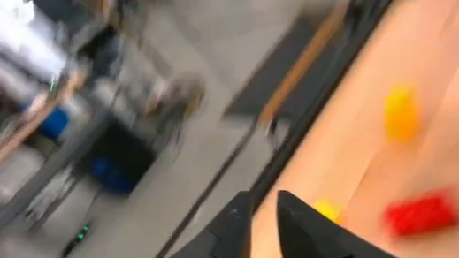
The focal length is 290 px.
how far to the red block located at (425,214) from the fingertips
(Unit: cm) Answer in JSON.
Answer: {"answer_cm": 23.5}
